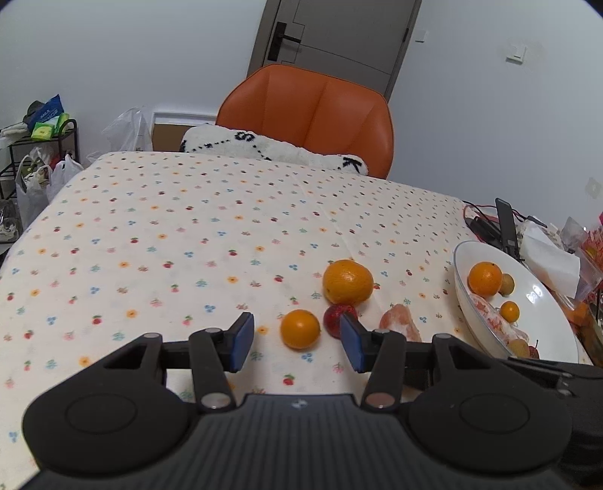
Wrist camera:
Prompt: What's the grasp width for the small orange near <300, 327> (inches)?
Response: About 1.0 inches

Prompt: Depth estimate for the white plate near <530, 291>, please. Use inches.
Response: About 10.7 inches

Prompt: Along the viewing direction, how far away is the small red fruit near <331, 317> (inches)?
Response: About 7.3 inches

